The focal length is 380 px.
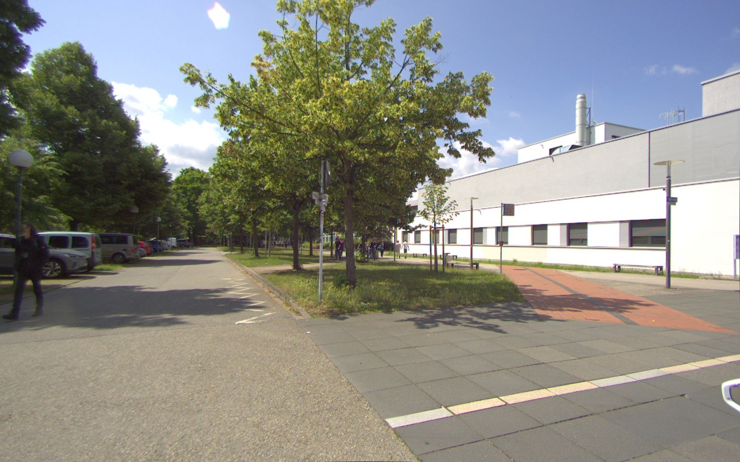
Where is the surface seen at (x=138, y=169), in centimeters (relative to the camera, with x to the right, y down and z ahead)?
(-1900, -505, 3080)

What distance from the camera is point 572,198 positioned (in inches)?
1002

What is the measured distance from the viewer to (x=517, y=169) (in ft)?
108

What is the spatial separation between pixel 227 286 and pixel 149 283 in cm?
317

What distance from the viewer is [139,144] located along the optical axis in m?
29.0

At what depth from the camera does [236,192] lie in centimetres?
1580

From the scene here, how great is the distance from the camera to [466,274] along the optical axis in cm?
1408

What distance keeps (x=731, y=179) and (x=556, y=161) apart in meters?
12.2

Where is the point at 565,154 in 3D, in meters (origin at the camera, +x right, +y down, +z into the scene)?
(14.47, -5.69, 28.54)

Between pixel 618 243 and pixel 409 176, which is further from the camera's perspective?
pixel 618 243

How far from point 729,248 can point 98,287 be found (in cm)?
2354

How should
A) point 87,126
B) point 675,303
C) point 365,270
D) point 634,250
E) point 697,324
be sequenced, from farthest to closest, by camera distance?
point 87,126
point 634,250
point 365,270
point 675,303
point 697,324

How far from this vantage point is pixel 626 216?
2232 centimetres

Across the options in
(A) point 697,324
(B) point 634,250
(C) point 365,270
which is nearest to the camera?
(A) point 697,324

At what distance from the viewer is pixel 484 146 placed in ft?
31.8

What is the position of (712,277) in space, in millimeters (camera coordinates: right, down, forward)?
(13584, 1658, 15189)

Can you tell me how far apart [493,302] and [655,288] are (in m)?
6.24

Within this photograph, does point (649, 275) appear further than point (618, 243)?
No

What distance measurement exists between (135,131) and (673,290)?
3295 cm

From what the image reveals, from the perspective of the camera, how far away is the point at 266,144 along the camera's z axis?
9661 millimetres

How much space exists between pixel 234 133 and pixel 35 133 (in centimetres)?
2509

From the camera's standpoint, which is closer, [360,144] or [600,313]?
[600,313]

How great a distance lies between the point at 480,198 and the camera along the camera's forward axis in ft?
124
